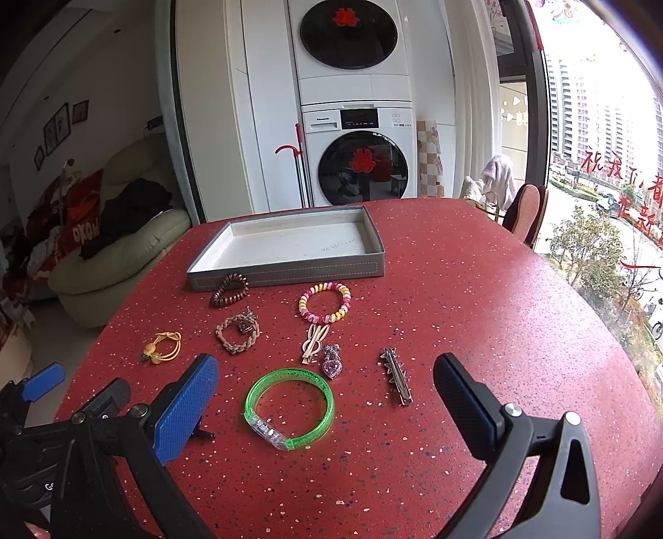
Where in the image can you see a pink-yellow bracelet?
(324,302)

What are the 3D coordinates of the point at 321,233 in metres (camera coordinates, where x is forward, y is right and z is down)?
(0.483, -0.005, -0.096)

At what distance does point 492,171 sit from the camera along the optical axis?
2.458ft

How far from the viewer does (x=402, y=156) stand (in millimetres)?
1227

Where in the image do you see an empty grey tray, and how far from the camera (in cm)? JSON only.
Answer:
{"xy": [290, 271], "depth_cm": 34.1}

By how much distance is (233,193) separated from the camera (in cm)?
108.9

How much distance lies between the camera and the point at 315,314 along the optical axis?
0.298m

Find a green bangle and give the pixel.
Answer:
(289,408)

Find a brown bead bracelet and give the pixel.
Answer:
(229,290)

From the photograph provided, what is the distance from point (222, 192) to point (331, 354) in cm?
110.0

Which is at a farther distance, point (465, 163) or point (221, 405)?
point (465, 163)

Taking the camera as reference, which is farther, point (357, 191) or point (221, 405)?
point (357, 191)

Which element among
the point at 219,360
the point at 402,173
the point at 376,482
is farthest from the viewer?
the point at 402,173

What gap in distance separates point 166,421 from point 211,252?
1.349 feet

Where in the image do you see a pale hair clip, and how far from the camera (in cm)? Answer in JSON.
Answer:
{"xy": [314, 338], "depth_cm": 26.2}

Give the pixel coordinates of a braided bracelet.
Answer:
(237, 333)

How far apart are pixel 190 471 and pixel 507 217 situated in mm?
1065

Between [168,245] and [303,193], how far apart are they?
0.681 m

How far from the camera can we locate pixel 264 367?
23.9cm

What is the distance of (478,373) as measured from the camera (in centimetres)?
19.8

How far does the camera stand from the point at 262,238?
0.498 m

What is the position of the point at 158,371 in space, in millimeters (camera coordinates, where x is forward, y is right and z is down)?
(237, -192, 102)

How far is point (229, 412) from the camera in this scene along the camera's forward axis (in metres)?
0.196
